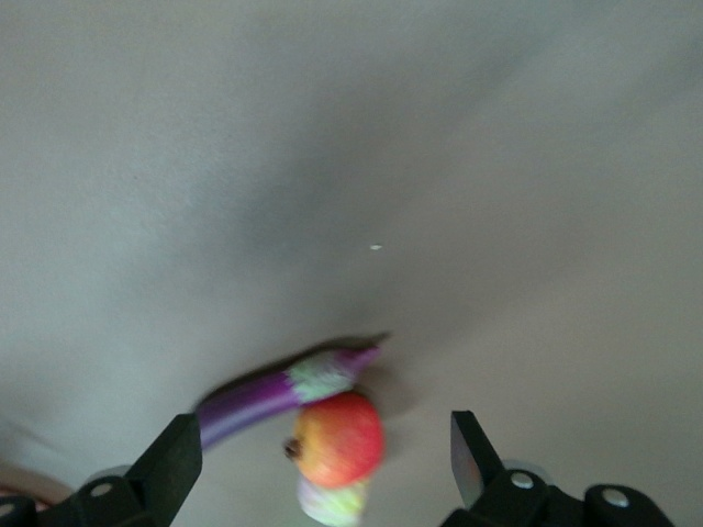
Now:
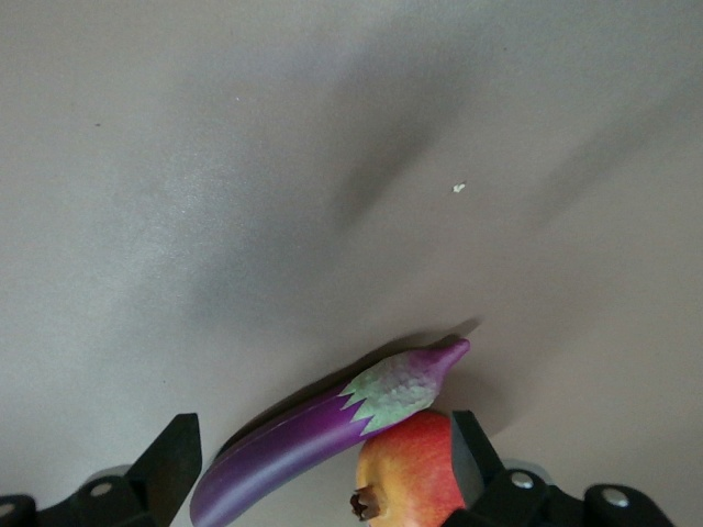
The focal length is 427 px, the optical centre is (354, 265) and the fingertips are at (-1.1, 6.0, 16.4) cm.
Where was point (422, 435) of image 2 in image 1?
[339, 408]
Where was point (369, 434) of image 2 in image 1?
[303, 403]
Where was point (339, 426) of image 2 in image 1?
[283, 395]
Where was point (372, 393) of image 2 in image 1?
[308, 376]
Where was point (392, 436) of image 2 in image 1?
[319, 407]
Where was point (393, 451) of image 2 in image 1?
[318, 417]
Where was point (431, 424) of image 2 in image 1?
[346, 401]
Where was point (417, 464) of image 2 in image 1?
[333, 427]
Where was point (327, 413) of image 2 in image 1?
[276, 386]
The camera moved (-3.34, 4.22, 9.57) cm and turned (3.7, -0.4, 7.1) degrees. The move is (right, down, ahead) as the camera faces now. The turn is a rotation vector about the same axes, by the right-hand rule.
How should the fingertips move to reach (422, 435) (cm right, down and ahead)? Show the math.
In image 1: (339, 408)
Lens distortion: small
Corrected for the turn = (339, 408) rotated by (-3.7, 0.4, -7.1) degrees = (362, 440)
Disparity in x = 362 - 422 = -60 px
Pixels from centre = 362 - 354 = 8 px
Depth = (focal length * move right - pixels from centre * move ahead) / disparity = (427 * (-3.34) - 8 * 9.57) / (-60) = (-1426.18 - 76.56) / (-60) = -1502.74 / (-60) = 25.0 cm
Right of the camera = (x - centre x) * depth / focal length = (422 - 354) * 25.0 / 427 = 4.0 cm
Down from the camera = (y - centre y) * depth / focal length = (435 - 265) * 25.0 / 427 = 10.0 cm
Offset = (right, down, depth) - fingertips = (4.0, 10.0, 25.0) - (-1.1, 6.0, 16.4) = (5.1, 4.0, 8.6) cm
Between the fingers? no
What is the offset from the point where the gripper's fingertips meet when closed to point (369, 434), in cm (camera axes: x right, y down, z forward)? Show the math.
In image 1: (303, 403)
Lens distortion: small
Corrected for the turn = (303, 403) rotated by (-3.7, 0.4, -7.1) degrees = (324, 439)
Disparity in x = 324 - 369 = -45 px
Pixels from centre = 324 - 354 = -30 px
Depth = (focal length * move right - pixels from centre * move ahead) / disparity = (427 * (-3.34) - (-30) * 9.57) / (-45) = (-1426.18 - (-287.1)) / (-45) = -1139.08 / (-45) = 25.3 cm
Right of the camera = (x - centre x) * depth / focal length = (369 - 354) * 25.3 / 427 = 0.9 cm
Down from the camera = (y - centre y) * depth / focal length = (434 - 265) * 25.3 / 427 = 10.0 cm
Offset = (right, down, depth) - fingertips = (0.9, 10.0, 25.3) - (-1.1, 6.0, 16.4) = (2.0, 4.0, 8.9) cm
Between the fingers? no
